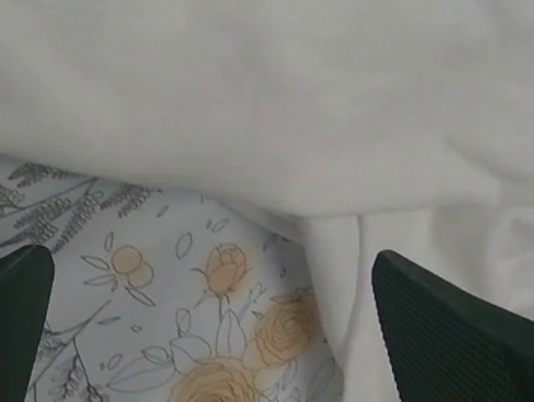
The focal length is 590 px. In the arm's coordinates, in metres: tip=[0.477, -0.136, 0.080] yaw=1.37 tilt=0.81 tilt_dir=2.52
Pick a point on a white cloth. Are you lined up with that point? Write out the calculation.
White cloth: at (279, 17)
Where the gripper would land, going straight down: (139, 215)
Offset right in the image ≈ 0.028 m
Offset up in the image ≈ 0.063 m
Image right, in the arm's axes = (cos(yaw), sin(yaw)) = (cos(1.37), sin(1.37)) = (0.199, 0.980)
Image up, in the arm's axes = (-sin(yaw), cos(yaw)) = (-0.980, 0.199)
Move = offset right × image right + offset up × image up = 0.028 × (0.199, 0.980) + 0.063 × (-0.980, 0.199) = (-0.056, 0.040) m
Target = tip + move = (0.477, -0.136) + (-0.056, 0.040) = (0.421, -0.096) m
Length of the move = √((-0.056)² + 0.040²) = 0.069 m
Lined up (within 0.02 m)? 0.069 ≥ 0.02, so no
